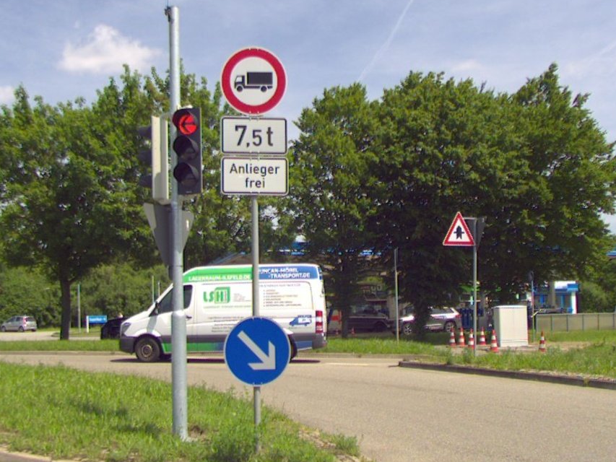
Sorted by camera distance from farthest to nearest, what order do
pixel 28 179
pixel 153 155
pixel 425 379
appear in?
pixel 28 179, pixel 425 379, pixel 153 155

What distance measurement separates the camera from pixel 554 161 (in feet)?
107

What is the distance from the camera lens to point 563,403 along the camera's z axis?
35.1 feet

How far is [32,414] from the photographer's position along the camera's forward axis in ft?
24.5

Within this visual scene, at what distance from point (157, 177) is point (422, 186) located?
27948 mm

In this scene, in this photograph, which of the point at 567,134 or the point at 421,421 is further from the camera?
the point at 567,134

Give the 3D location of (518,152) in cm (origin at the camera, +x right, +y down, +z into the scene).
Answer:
(868, -306, 3098)

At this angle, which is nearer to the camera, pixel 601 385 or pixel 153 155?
pixel 153 155

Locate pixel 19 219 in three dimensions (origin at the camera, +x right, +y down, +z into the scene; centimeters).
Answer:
(-1500, -57, 3651)

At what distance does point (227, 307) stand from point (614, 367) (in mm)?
9528

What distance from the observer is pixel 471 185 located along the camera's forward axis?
29741mm

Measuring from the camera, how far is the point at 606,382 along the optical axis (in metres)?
12.7

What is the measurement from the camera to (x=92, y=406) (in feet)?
26.2

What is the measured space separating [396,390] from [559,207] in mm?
20548

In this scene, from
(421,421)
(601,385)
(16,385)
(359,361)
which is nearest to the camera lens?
(421,421)

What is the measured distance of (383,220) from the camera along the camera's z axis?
3090cm

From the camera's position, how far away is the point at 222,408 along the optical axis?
28.1ft

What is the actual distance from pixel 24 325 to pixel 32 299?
18.4 ft

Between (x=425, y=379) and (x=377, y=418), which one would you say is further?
(x=425, y=379)

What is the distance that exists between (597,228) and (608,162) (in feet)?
8.92

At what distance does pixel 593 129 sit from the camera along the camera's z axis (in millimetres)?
30438

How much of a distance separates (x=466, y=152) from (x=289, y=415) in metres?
21.8

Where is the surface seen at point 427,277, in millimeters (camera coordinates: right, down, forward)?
(5224, 2015, 32029)
